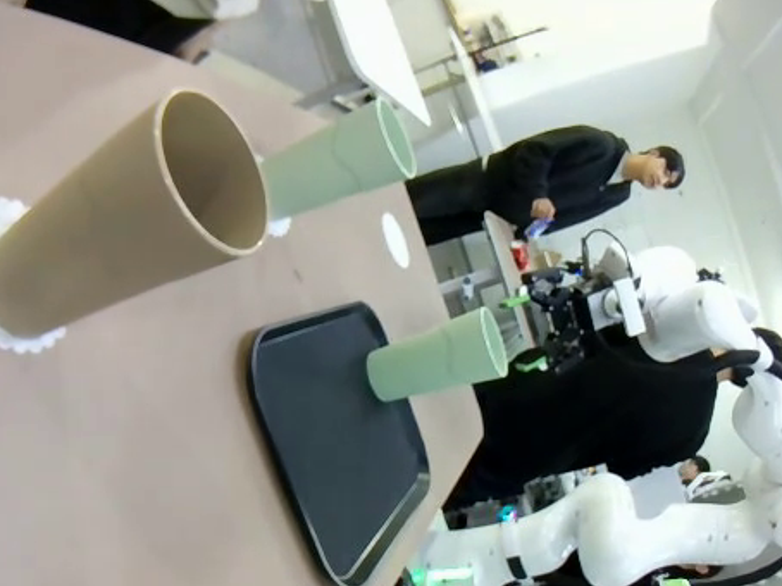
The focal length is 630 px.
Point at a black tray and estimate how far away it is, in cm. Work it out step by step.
Pixel: (350, 457)
Opposite edges: (300, 319), (384, 553)
Size in the image = sqrt((384 - 300)**2 + (553 - 319)**2) = 249 px
True size ~ 26.2 cm
Distance from the camera = focal length * true size / size in the image = 630 * 26.2 / 249 = 66.3 cm
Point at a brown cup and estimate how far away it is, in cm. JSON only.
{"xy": [166, 204], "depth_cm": 23.3}
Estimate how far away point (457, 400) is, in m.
1.124
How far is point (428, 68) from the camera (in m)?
3.696
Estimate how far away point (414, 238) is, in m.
1.143
